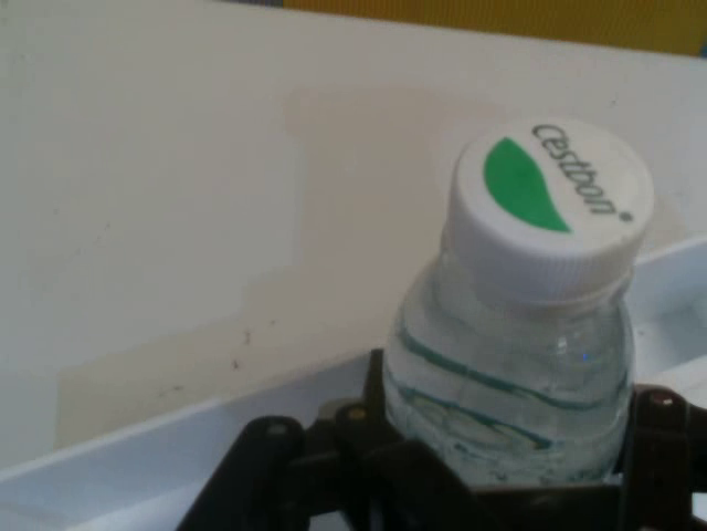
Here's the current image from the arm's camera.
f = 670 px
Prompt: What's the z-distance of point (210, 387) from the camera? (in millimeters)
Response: It's 304 millimeters away.

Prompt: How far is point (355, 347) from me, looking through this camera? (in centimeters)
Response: 31.4 centimeters or so.

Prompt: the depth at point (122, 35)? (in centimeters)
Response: It's about 41.6 centimeters away.

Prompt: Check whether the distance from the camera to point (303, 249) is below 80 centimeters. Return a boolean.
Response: True

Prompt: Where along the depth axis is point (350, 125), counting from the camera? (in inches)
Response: Maybe 15.0 inches.

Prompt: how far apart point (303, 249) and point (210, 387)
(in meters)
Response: They're about 0.083 meters apart.

